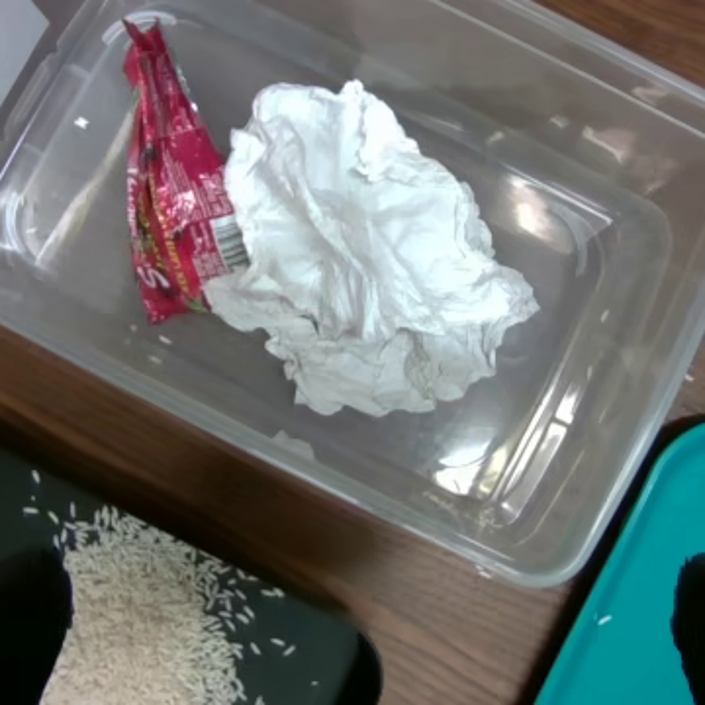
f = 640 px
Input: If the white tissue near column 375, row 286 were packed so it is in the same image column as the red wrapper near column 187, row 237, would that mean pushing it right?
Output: no
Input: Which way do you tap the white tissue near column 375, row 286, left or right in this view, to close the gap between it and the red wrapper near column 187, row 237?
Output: left
